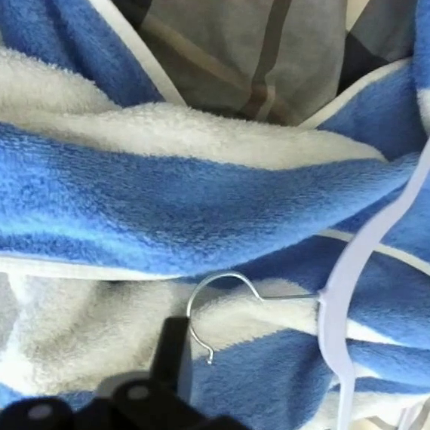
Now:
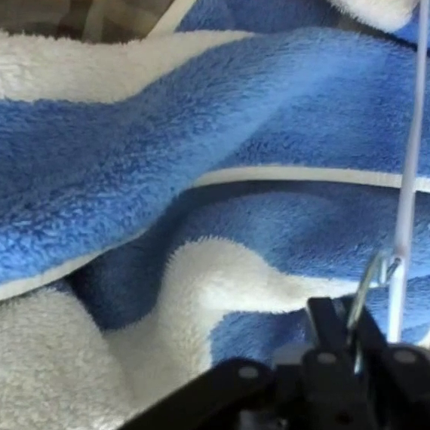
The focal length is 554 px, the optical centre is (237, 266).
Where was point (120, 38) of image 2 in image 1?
[281, 125]
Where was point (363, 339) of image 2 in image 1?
on the gripper
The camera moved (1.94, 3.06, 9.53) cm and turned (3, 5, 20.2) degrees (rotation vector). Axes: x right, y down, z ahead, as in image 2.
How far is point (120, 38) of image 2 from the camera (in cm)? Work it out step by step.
In image 1: (281, 125)
Lens distortion: small
Corrected for the turn = (281, 125) rotated by (-3, -5, -20.2) degrees = (188, 157)
Disparity in y = 157 - 38 = 119 px
Pixels from centre = 157 - 266 = -109 px
Depth = (focal length · move down - pixels from centre · move ahead) / disparity = (554 · 3.06 - (-109) · 9.53) / 119 = (1695.24 - (-1038.77)) / 119 = 2734.01 / 119 = 23.0 cm
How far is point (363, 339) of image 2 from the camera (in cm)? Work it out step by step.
In image 1: it moves with the camera, so can't triangulate
Depth ≈ 14.1 cm
